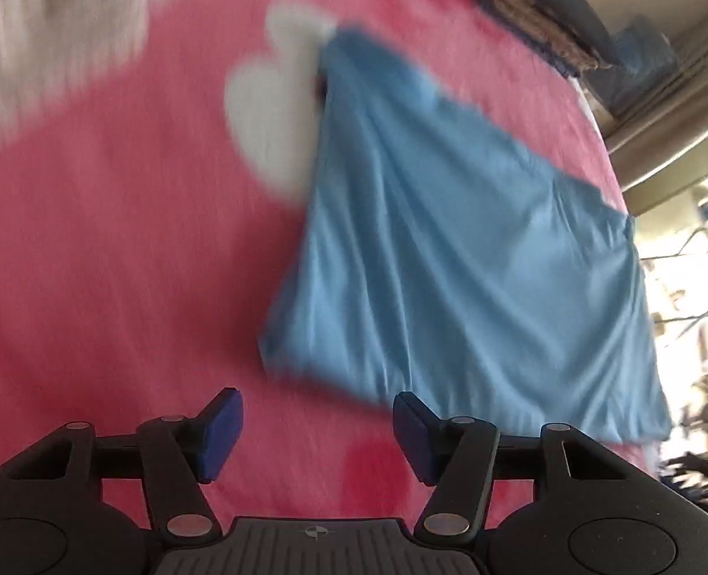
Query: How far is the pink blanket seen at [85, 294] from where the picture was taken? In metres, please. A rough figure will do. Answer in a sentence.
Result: The distance from the camera to the pink blanket seen at [85, 294] is 0.16m.
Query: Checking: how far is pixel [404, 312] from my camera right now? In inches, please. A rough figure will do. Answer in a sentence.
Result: The range from the camera to pixel [404, 312] is 9in.
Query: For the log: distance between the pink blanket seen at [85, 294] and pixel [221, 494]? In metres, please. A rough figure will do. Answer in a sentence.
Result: The distance separating the pink blanket seen at [85, 294] and pixel [221, 494] is roughly 0.10m.
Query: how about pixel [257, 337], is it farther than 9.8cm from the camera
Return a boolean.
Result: true
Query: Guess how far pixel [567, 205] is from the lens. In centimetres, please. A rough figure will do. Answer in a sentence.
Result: The distance from the camera to pixel [567, 205] is 41cm.
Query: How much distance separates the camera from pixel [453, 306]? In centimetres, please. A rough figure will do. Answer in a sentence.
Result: Pixel [453, 306] appears at a camera distance of 27cm.
